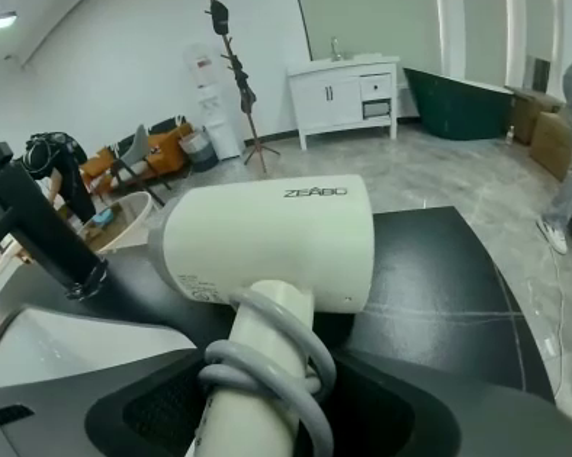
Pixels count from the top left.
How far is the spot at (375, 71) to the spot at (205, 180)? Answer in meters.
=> 1.92 m
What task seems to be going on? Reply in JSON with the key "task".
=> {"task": "handling a hair dryer over a black countertop"}
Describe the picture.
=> A gripper is at a cream hair dryer with a grey cord wrapped around its handle, above a black countertop in a room with a white cabinet, a dark green bathtub and chairs.
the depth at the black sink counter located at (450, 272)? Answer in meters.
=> 0.13 m
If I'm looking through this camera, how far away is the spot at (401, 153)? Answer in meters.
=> 1.80 m
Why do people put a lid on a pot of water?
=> So it boils faster
